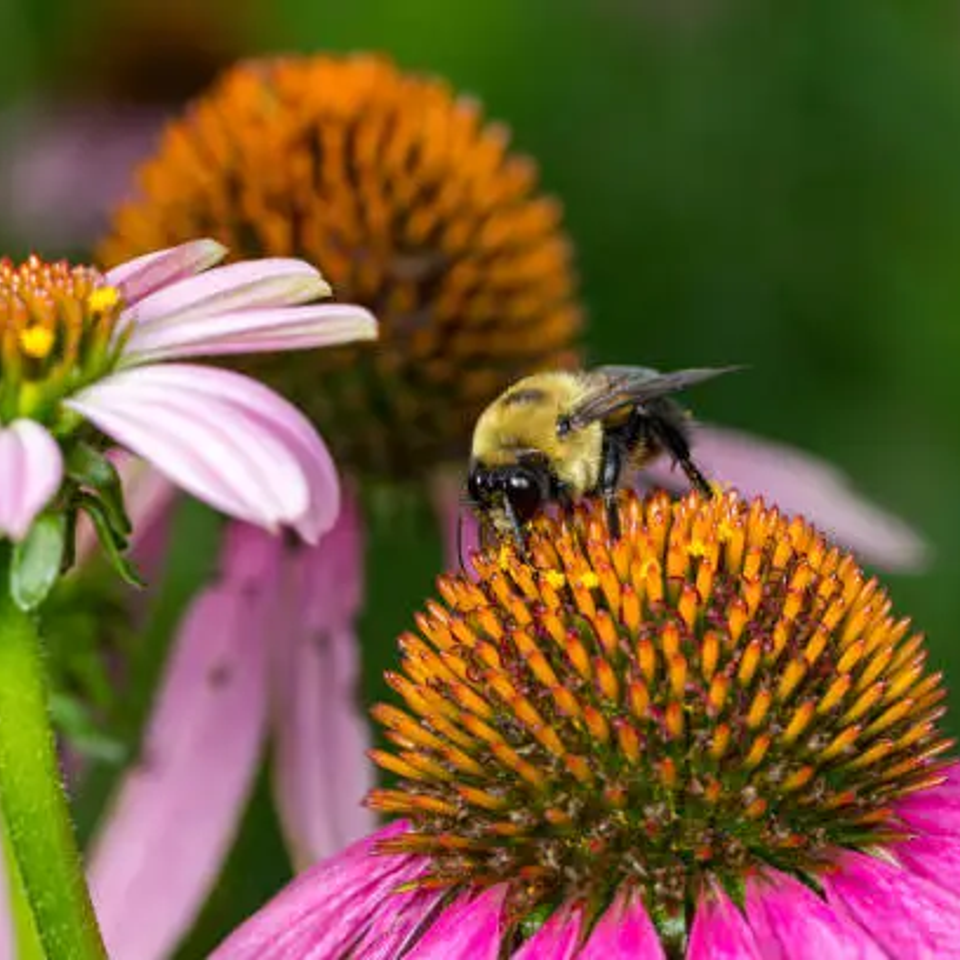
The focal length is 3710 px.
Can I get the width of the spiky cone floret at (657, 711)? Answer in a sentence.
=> The spiky cone floret at (657, 711) has a width of 31 millimeters.
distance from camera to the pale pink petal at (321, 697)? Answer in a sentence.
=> The camera depth at the pale pink petal at (321, 697) is 261 millimeters.
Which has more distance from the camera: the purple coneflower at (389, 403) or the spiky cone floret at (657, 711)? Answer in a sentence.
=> Comparing the purple coneflower at (389, 403) and the spiky cone floret at (657, 711), the more distant object is the purple coneflower.
